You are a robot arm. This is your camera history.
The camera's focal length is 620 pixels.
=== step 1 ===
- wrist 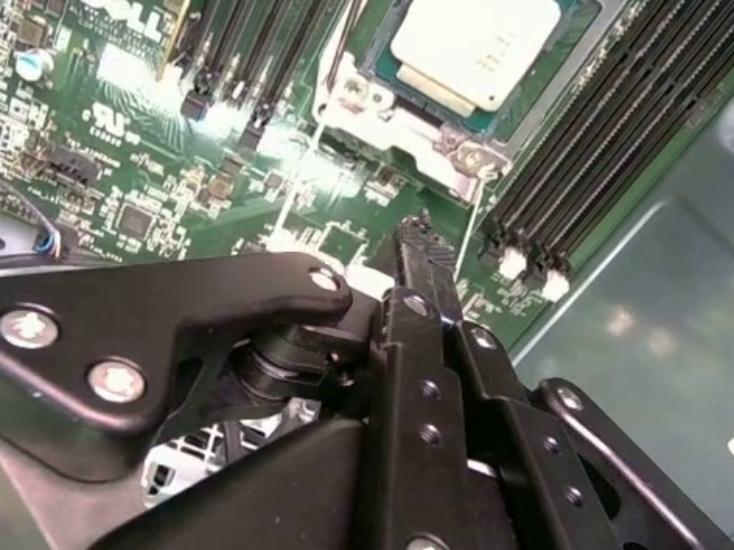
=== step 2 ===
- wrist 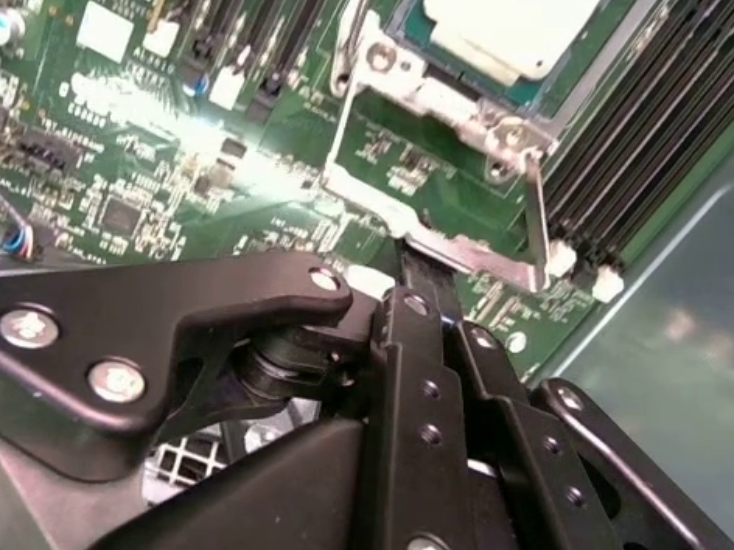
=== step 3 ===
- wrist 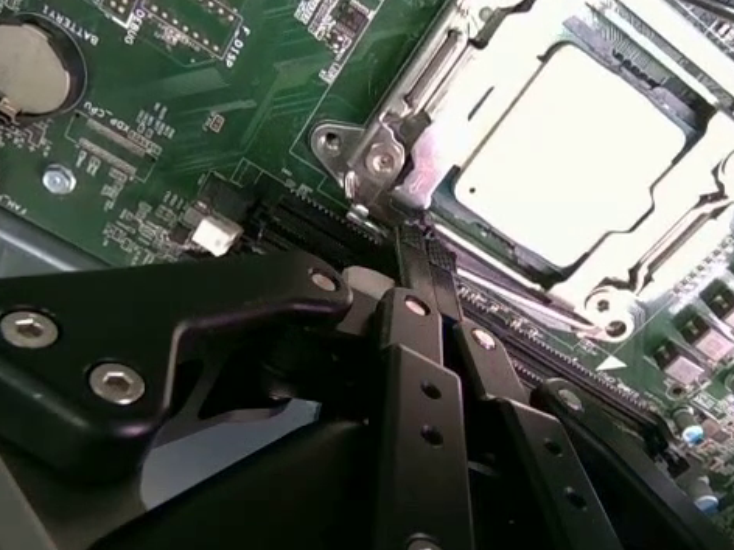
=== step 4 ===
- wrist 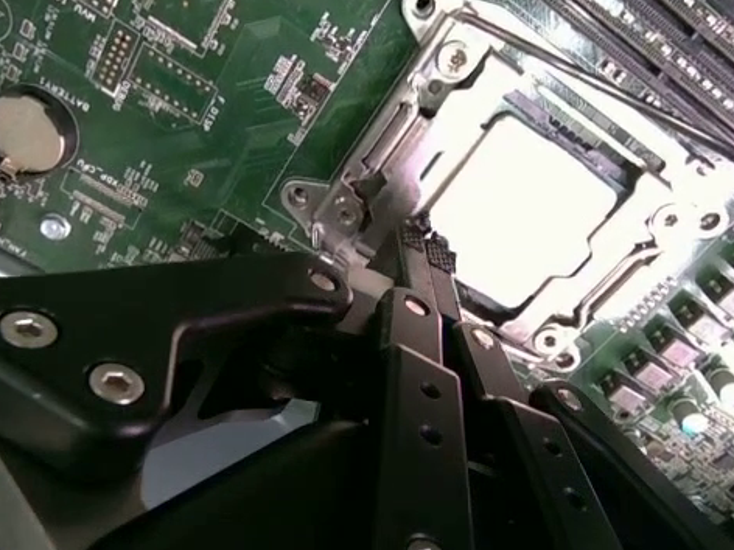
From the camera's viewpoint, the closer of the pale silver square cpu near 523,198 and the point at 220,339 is the point at 220,339.
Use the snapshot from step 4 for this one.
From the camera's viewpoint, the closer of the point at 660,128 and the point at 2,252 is the point at 660,128.
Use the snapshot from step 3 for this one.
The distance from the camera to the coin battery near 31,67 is 14 cm.
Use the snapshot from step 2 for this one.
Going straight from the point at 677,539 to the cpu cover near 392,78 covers 14 cm.
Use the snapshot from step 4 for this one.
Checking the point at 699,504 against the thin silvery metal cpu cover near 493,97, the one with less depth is the thin silvery metal cpu cover near 493,97.
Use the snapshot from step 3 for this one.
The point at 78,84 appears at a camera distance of 14 cm.
